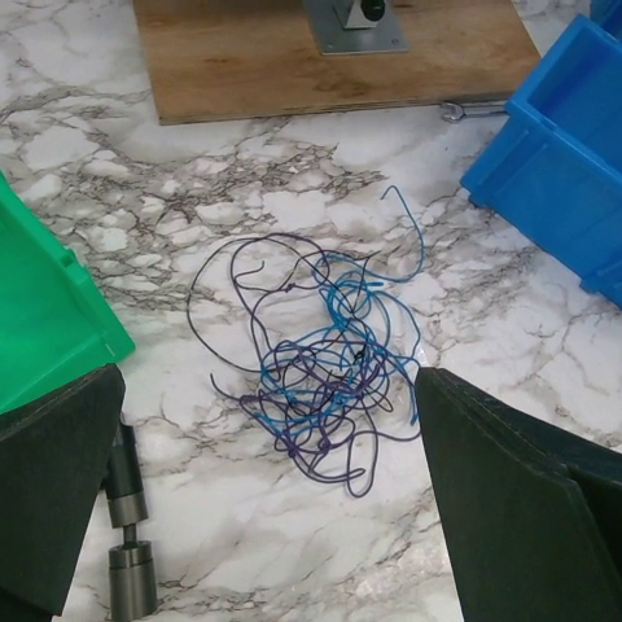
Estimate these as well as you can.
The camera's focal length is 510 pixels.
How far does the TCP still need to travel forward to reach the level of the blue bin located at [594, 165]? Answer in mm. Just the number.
259
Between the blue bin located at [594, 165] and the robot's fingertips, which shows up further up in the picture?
the blue bin located at [594, 165]
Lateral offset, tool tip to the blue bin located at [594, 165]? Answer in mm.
right by 240
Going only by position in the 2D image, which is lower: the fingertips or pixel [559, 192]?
the fingertips
